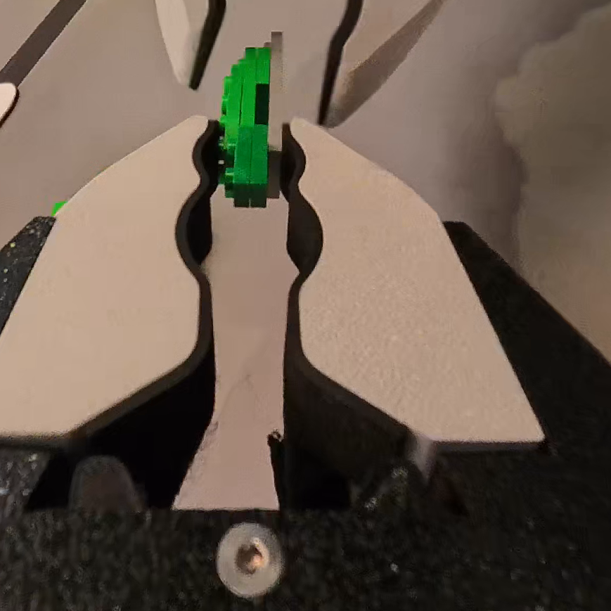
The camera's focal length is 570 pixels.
Seen from the camera, the flat green lego assembly near 249,148 lies at a depth of 0.112 meters.
From the viewpoint of this photo, point 54,30 is 0.417 meters away.
The camera's distance to point 55,332 comes out to 0.075 meters.
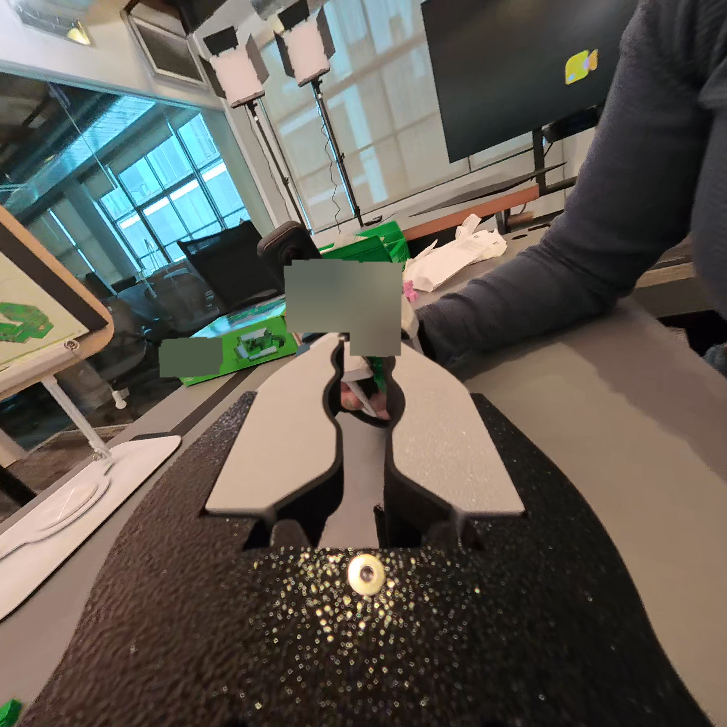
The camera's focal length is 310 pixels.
Seen from the camera, the instruction sheet near 27,322 lies at a depth of 0.347 meters.
From the viewpoint of this photo, point 569,459 is 0.205 meters away.
The camera's distance to point 223,175 comes out to 4.376 meters.
